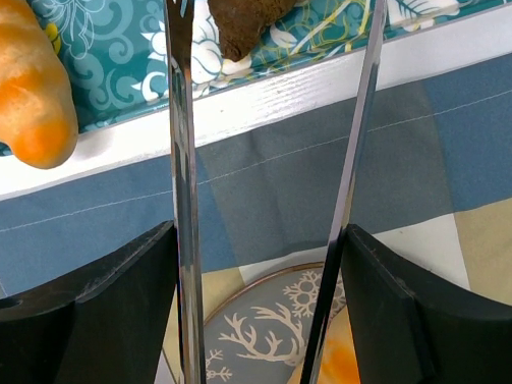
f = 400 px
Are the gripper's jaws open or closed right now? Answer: The gripper is open, with a wide gap between its two jaws.
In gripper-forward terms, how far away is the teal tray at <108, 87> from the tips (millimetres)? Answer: Approx. 119 mm.
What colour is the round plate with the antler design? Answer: Grey with a pale design
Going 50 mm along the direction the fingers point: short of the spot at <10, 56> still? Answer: Yes.
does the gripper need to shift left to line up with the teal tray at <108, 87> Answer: Yes.
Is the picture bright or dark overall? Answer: Bright
